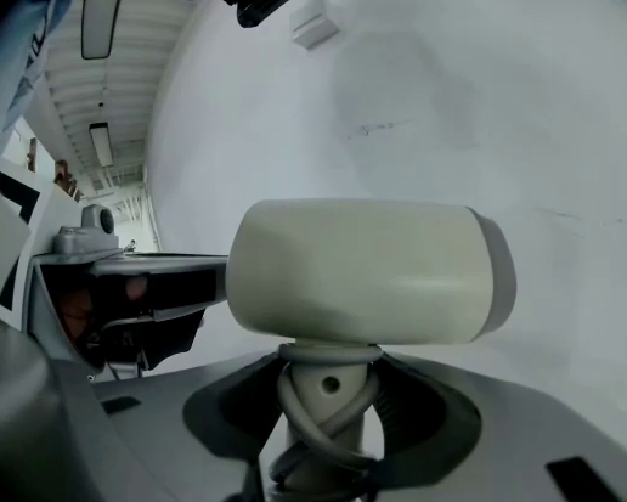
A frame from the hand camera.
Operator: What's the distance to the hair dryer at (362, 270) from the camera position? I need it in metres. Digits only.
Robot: 0.057
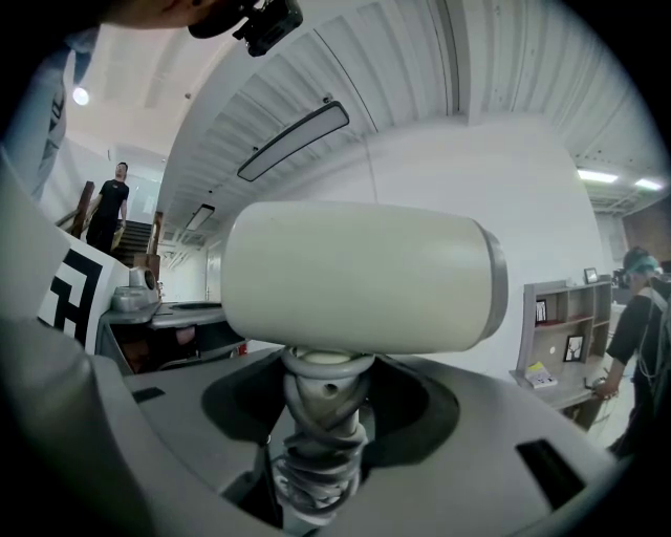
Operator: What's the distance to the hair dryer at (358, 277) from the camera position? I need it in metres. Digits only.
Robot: 0.054
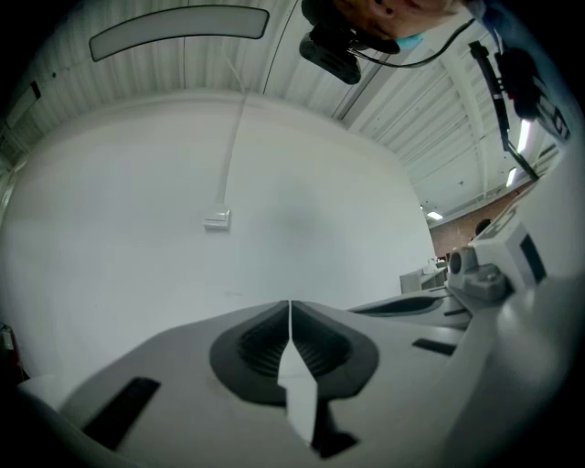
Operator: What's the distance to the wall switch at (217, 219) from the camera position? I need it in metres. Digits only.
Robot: 0.430
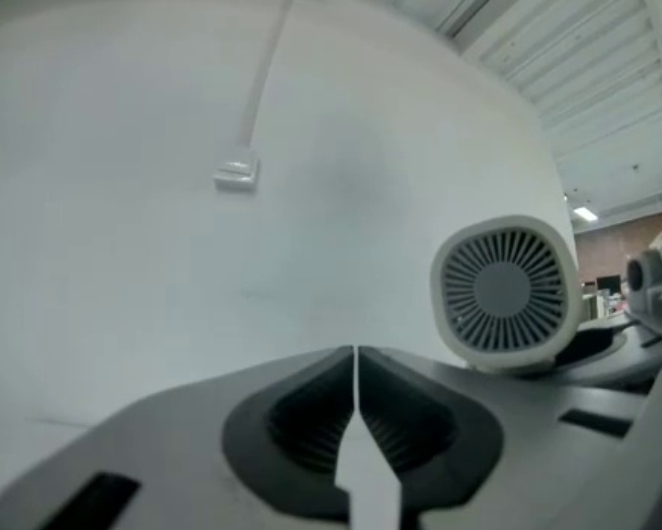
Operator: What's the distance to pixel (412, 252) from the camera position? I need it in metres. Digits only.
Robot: 0.591
